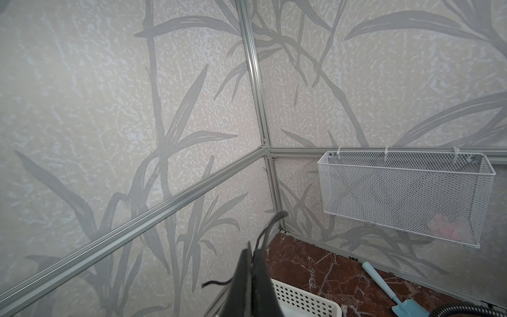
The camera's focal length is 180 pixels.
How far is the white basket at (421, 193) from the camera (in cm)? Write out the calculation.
Real size: about 20.1 cm
Edge pixels: (393, 228), (410, 151)
Size in pixels = sqrt((410 - 393)^2 + (228 - 151)^2) = 79 px
Depth = focal length * real size / size in pixels = 180 * 20.1 / 79 = 45.8 cm
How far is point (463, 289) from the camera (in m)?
0.527
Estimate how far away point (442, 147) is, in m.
0.458
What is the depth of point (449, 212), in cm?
42.9
